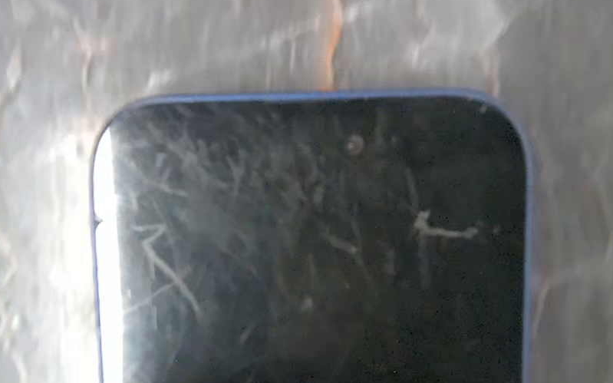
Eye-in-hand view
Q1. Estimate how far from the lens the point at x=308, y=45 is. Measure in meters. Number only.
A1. 0.096

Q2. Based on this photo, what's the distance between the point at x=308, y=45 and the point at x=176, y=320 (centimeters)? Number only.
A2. 5.1

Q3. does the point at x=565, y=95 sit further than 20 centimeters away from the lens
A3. Nope.

